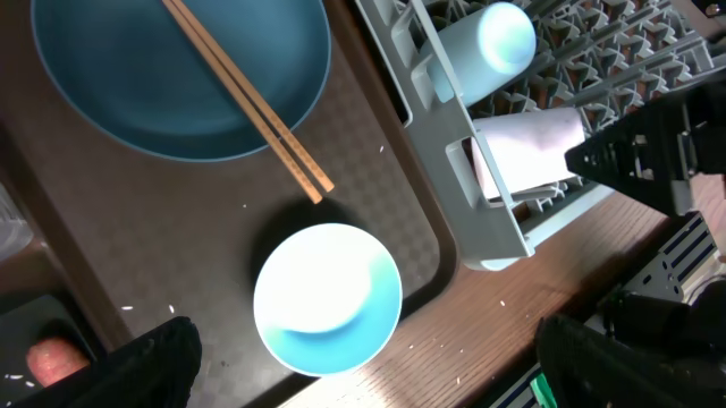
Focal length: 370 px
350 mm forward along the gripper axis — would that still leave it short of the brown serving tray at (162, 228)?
No
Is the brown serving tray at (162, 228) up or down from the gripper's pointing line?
Down
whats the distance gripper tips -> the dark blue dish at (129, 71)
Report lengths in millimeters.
312 mm
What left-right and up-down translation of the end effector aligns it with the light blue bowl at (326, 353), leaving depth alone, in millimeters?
33 mm to the left, 181 mm down
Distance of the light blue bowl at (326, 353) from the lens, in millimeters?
316 mm
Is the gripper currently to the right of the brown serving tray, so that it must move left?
Yes
